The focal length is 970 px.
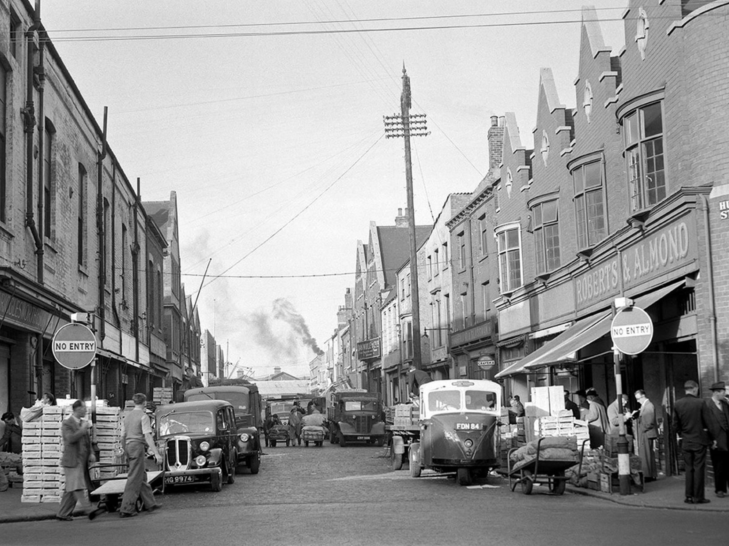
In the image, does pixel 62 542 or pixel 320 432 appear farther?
pixel 320 432

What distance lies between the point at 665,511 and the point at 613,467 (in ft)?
9.18

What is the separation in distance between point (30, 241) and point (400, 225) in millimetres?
57371

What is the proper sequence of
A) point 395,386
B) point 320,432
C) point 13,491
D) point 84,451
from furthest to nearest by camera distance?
point 395,386 → point 320,432 → point 13,491 → point 84,451

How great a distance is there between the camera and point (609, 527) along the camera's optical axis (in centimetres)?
1179

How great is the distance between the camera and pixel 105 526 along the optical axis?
13.3m

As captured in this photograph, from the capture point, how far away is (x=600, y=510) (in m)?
13.9

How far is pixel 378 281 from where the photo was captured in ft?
243

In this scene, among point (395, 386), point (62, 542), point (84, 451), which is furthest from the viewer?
point (395, 386)

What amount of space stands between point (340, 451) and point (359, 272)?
83.6ft

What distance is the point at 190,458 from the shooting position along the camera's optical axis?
1983 centimetres

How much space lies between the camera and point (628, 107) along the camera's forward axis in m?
20.5

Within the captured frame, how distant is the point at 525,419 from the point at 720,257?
24.8ft

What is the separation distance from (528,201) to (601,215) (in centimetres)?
616

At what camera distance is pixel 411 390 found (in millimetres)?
39945

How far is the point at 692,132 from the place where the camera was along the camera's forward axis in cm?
1771

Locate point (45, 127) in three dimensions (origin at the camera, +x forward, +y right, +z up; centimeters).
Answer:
(2394, -793, 361)

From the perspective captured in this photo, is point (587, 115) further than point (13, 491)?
Yes

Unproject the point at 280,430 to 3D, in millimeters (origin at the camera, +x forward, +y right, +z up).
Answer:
(45335, -3942, -7376)

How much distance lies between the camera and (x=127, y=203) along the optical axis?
39.2 meters

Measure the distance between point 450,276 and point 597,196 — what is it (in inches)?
894

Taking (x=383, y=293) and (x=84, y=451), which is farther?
(x=383, y=293)

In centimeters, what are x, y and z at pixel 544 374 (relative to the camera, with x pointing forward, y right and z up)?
(2596, 479, -269)
